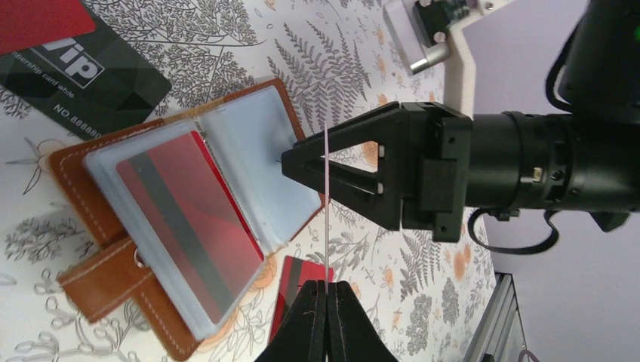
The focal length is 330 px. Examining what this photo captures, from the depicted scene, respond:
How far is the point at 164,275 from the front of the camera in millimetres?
147

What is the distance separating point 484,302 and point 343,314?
55.7 cm

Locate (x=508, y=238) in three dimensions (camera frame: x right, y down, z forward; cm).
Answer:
(36.7, 11.5, 63.6)

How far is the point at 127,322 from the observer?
0.499 feet

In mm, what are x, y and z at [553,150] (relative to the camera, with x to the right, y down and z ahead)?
(119, -15, 165)

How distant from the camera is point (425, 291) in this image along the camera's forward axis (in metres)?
0.379

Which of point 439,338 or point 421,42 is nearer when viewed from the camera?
point 421,42

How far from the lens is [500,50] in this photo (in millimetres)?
556

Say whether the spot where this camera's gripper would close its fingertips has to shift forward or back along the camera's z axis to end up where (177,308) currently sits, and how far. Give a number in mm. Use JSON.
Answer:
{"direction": "forward", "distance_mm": 56}

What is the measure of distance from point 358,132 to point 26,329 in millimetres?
167

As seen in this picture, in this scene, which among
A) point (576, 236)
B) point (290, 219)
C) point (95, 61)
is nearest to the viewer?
point (95, 61)

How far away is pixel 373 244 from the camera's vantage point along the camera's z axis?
1.020ft

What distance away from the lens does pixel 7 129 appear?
129mm

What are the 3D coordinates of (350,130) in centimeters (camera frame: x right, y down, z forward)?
(1.6, -2.7, 18.0)

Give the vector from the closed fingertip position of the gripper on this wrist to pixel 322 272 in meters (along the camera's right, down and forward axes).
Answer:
(-0.001, 0.037, 0.159)

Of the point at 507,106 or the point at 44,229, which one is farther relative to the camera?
the point at 507,106

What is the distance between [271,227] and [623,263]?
2.086ft

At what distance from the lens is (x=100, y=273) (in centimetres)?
13.3

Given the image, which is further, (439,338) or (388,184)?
(439,338)

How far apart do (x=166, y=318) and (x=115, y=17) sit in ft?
0.490

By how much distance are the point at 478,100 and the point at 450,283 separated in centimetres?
35.0

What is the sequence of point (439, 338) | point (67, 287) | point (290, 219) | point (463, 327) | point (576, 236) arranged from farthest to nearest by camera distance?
point (576, 236) > point (463, 327) > point (439, 338) > point (290, 219) > point (67, 287)

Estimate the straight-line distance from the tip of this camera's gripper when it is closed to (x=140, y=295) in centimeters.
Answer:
9.7

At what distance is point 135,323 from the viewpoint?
154mm

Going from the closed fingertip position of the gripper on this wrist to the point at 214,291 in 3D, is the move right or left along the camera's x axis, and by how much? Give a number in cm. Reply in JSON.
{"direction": "left", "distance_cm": 5.6}

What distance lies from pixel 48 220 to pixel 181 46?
11.3 centimetres

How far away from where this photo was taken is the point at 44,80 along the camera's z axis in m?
0.139
